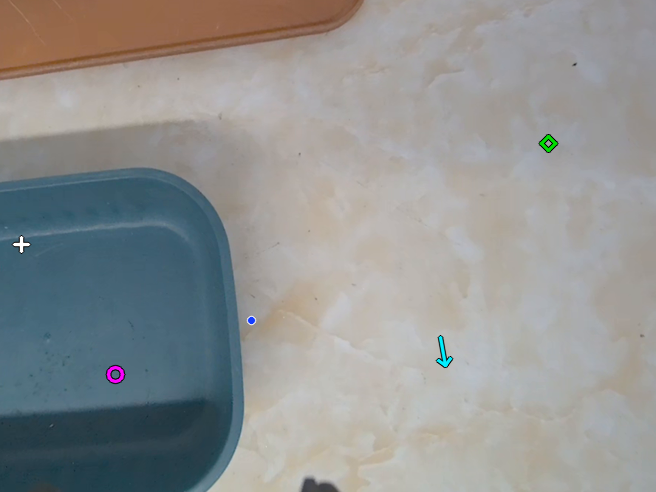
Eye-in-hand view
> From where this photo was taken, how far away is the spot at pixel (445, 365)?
34.0 centimeters
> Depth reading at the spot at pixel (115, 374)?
29.6 centimeters
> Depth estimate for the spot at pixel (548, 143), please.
36.8 centimeters
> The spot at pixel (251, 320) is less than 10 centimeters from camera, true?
no
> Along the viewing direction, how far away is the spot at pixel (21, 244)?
29.0 centimeters
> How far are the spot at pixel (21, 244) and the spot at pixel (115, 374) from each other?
10.3 centimeters
